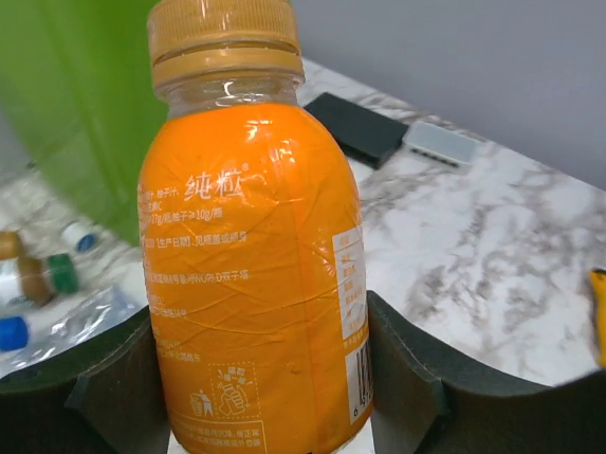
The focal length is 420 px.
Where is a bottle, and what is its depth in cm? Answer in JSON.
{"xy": [250, 216], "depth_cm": 8.9}
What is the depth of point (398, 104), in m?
0.727
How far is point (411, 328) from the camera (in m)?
0.105
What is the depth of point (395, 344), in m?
0.097
